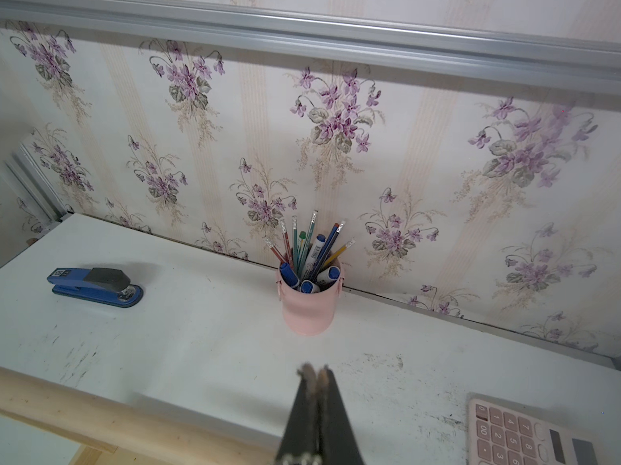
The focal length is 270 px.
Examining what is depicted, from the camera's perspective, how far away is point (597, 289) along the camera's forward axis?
39.9cm

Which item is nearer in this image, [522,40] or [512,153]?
[522,40]

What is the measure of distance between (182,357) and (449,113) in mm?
491

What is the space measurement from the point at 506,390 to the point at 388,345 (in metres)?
0.180

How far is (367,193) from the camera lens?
412 mm

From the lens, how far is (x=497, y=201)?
0.363m

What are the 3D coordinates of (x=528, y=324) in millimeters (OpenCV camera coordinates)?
(393, 155, 479)

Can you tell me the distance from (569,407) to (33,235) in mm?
1067

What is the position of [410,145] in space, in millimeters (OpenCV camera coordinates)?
(132, -107, 351)

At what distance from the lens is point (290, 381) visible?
0.403m

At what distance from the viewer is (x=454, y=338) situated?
0.458 m

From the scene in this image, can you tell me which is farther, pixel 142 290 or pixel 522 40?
pixel 142 290

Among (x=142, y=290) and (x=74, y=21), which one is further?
(x=142, y=290)

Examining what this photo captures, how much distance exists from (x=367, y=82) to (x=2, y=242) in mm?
786

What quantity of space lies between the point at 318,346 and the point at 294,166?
27.3cm

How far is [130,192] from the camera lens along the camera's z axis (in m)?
0.553

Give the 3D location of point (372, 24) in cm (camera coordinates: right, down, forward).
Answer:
(6.0, -18.8, 25.8)

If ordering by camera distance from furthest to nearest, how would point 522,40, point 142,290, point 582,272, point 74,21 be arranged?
1. point 142,290
2. point 582,272
3. point 74,21
4. point 522,40

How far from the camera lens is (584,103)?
0.276 meters

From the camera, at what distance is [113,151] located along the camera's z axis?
0.498 metres

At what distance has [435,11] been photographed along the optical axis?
0.859ft

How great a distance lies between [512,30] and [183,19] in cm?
33.7

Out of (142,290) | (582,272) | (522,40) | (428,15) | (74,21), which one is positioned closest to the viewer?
(522,40)
